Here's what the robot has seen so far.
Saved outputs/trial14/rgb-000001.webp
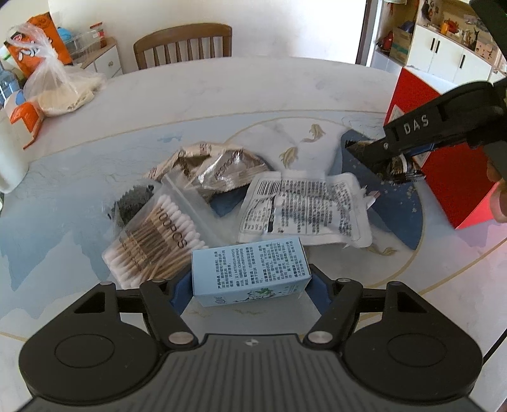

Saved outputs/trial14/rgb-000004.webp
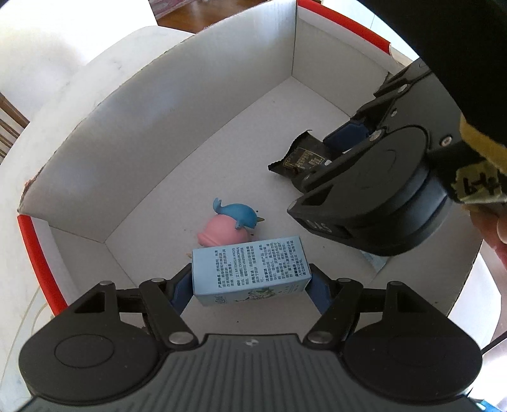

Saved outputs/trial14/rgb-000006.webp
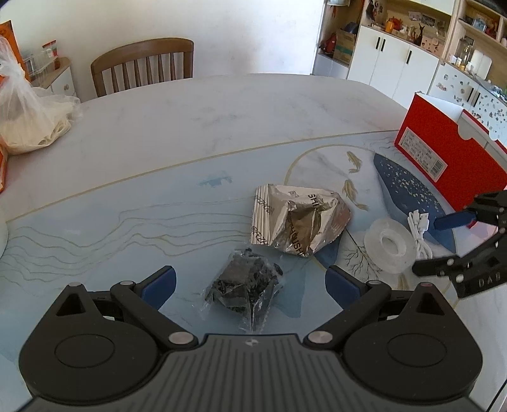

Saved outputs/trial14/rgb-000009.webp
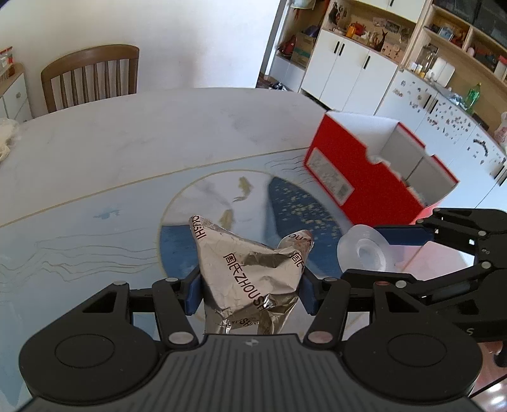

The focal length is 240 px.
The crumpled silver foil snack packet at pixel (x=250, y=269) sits 119 millimeters from the camera.
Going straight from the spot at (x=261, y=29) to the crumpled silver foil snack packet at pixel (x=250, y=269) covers 1372 millimeters.
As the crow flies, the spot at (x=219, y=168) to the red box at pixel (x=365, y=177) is 212 millimeters.
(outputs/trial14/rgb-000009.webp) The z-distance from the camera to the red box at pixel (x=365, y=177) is 304 millimeters.
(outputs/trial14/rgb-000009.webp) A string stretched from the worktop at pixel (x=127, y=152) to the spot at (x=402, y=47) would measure 2354 millimeters.
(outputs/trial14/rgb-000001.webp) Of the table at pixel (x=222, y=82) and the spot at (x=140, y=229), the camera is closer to the spot at (x=140, y=229).
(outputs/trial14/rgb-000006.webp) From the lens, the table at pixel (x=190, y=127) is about 318 millimeters away.
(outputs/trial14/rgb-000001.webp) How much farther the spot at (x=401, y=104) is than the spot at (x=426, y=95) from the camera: 54 millimeters.
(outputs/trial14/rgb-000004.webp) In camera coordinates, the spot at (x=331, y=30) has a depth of 144 millimeters.
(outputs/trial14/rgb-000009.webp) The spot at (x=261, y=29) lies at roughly 1015 millimeters from the camera.
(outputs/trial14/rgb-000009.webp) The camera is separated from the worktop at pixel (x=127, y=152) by 328 millimeters.
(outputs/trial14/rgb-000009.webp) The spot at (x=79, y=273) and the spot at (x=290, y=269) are 221 millimeters apart.
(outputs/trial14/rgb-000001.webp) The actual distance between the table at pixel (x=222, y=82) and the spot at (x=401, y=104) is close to 308 millimeters.
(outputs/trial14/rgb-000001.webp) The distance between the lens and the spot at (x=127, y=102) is 363 millimeters.
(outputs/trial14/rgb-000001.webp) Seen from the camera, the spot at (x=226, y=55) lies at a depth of 920 millimeters.
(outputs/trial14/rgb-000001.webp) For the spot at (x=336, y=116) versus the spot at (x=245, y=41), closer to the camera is the spot at (x=336, y=116).
